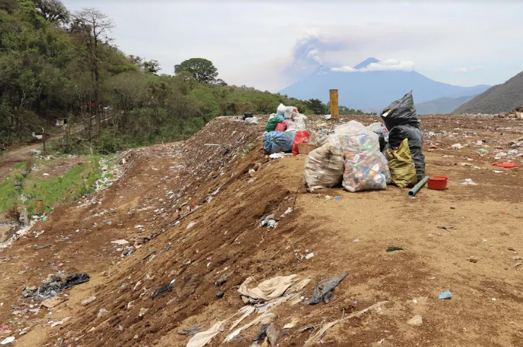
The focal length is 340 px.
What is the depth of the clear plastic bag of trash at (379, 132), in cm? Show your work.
Endpoints: (368, 125), (387, 141)
True size ≈ 34.2 cm
Size in the image = √((387 − 368)² + (141 − 125)²) = 25 px
Depth = focal length × true size / size in the image = 340 × 34.2 / 25 = 465.1 cm
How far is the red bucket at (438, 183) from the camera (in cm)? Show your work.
Endpoints: (427, 183), (447, 183)
True size ≈ 24.4 cm
Size in the image = 447 − 427 = 20 px
Depth = focal length × true size / size in the image = 340 × 24.4 / 20 = 414.8 cm
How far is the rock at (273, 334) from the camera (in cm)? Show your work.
Endpoints: (272, 323), (270, 345)
True size ≈ 13.3 cm
Size in the image = √((272 − 270)² + (345 − 323)²) = 22 px
Depth = focal length × true size / size in the image = 340 × 13.3 / 22 = 205.5 cm
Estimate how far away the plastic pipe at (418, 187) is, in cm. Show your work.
Endpoints: (428, 176), (409, 196)
True size ≈ 33.1 cm
Size in the image = √((428 − 409)² + (196 − 176)²) = 28 px
Depth = focal length × true size / size in the image = 340 × 33.1 / 28 = 401.9 cm
